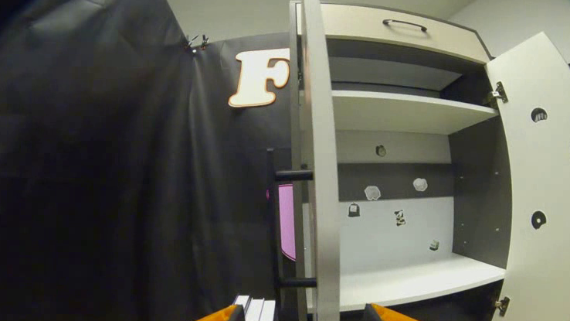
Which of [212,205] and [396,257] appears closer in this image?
[396,257]

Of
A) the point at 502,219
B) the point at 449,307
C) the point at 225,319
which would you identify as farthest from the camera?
the point at 449,307

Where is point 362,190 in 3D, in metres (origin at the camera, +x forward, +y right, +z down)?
(0.672, 0.221, 0.093)

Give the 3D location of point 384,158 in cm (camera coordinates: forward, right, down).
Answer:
(68.0, 28.7, -1.2)

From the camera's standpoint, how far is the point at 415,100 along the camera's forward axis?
0.432m

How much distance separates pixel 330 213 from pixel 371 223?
0.578 meters

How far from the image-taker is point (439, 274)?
0.448 m

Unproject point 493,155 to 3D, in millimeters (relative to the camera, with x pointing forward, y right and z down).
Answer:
(451, 510, -43)

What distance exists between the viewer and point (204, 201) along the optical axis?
81.6cm

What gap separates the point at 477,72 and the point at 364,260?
0.693 meters

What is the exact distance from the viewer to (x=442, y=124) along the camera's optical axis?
0.571 m

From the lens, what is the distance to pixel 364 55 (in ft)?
1.711

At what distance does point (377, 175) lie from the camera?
67.5 cm

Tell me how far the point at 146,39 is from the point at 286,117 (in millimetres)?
556

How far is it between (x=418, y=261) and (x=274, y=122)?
0.683 metres

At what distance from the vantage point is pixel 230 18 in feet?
3.339

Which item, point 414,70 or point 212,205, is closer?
point 414,70

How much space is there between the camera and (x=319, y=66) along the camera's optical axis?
17.0 cm

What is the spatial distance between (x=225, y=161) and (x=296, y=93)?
0.502 m

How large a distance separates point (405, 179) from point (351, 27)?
0.494m

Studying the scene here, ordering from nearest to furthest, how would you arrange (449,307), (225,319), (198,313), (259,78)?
(225,319), (449,307), (198,313), (259,78)

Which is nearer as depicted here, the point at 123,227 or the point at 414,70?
the point at 123,227

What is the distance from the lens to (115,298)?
0.364 m
